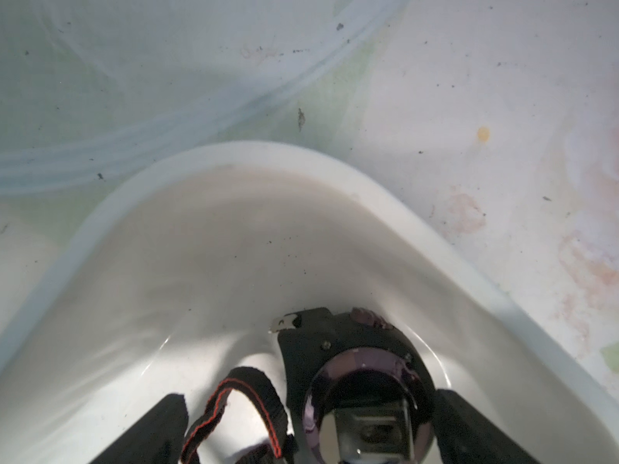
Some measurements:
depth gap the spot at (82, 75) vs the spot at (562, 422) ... 5 cm
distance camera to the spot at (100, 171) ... 12 cm
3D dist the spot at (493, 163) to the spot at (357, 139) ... 6 cm
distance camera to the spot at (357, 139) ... 12 cm
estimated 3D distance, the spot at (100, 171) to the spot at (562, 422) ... 19 cm
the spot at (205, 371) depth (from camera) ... 12 cm
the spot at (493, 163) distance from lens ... 12 cm
